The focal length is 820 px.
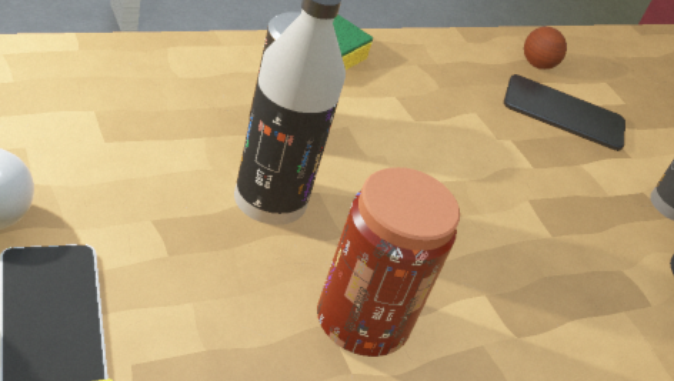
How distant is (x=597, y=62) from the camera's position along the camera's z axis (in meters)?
1.15

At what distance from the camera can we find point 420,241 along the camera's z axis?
0.59m

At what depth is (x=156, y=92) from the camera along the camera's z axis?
2.837 feet

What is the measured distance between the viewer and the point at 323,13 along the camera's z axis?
0.64 m

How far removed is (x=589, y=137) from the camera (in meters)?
0.99

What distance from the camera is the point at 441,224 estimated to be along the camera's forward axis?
598 mm

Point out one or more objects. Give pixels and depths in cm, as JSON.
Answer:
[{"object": "phone", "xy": [49, 320], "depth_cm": 62.8}, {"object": "bottle", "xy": [292, 113], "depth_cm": 67.7}]

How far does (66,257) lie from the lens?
673 mm
